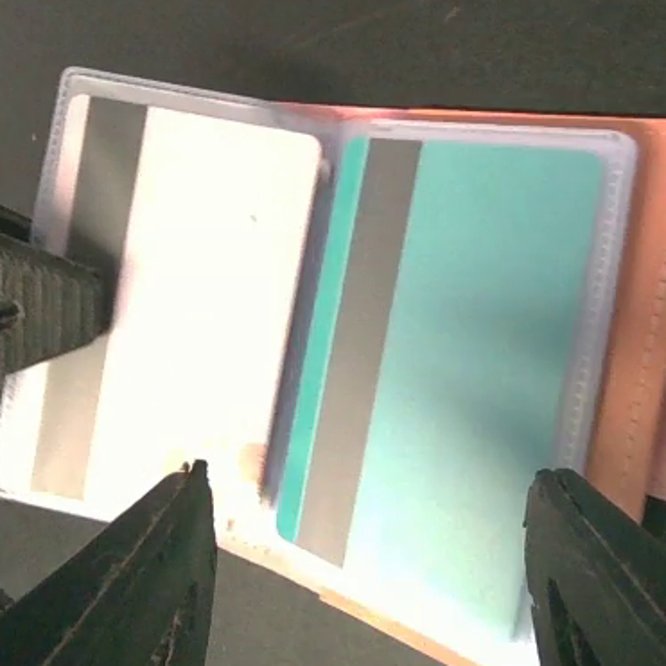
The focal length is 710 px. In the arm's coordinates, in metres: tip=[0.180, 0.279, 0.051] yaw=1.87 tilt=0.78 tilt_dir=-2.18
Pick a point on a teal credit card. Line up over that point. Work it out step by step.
Teal credit card: pixel (451, 306)
Where the gripper would land: (473, 473)
Offset right in the image ≈ -0.003 m
Offset up in the image ≈ 0.029 m
Image right, in the arm's axes = (cos(yaw), sin(yaw)) = (cos(1.87), sin(1.87)) = (-0.295, 0.956)
Image up, in the arm's axes = (-sin(yaw), cos(yaw)) = (-0.956, -0.295)
Move = offset right × image right + offset up × image up = -0.003 × (-0.295, 0.956) + 0.029 × (-0.956, -0.295) = (-0.027, -0.011) m
New position = tip + move = (0.180, 0.279) + (-0.027, -0.011) = (0.153, 0.268) m
Length of the move = √((-0.027)² + (-0.011)²) = 0.029 m
Lined up to begin with (within 0.02 m)? 0.029 ≥ 0.02, so no
